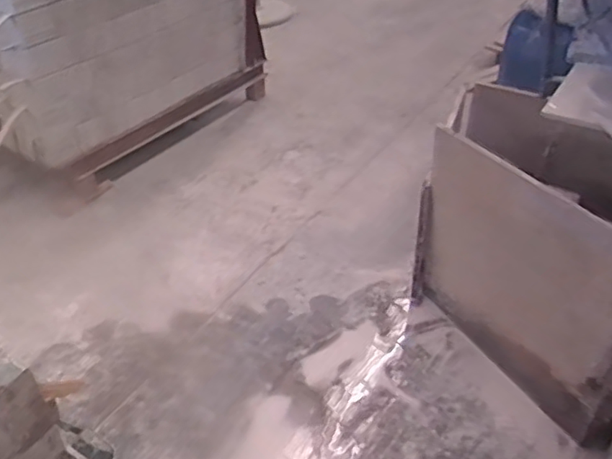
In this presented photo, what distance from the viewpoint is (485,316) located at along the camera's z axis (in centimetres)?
149.2

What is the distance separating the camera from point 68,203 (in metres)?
2.207

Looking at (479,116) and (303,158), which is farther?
(303,158)

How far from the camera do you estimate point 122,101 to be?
2.146 meters

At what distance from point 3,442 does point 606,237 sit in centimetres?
111.7

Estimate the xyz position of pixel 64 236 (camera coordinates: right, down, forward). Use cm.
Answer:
(-90.0, 2.7, 205.5)

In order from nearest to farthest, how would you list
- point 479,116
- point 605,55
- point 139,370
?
point 605,55, point 139,370, point 479,116

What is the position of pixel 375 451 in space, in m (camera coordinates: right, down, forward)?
(0.156, 0.515, 1.378)

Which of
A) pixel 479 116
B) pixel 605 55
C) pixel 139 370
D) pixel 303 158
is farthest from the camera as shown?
pixel 303 158

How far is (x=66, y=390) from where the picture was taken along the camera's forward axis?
1509mm

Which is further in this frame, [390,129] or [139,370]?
[390,129]

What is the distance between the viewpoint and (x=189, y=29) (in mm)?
2153

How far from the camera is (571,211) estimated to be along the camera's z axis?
3.660 feet

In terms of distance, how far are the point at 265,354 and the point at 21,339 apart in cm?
77.4

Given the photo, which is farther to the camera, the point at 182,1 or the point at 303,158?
the point at 303,158

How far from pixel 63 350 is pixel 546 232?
1.367 meters

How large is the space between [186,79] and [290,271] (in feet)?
3.126

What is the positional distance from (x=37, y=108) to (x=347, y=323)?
135.2 cm

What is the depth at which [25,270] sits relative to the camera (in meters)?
1.948

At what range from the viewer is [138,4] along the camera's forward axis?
76.42 inches

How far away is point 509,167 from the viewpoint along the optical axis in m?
1.204

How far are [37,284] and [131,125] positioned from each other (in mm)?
725

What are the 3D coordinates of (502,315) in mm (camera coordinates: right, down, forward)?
(459, 204, 1433)
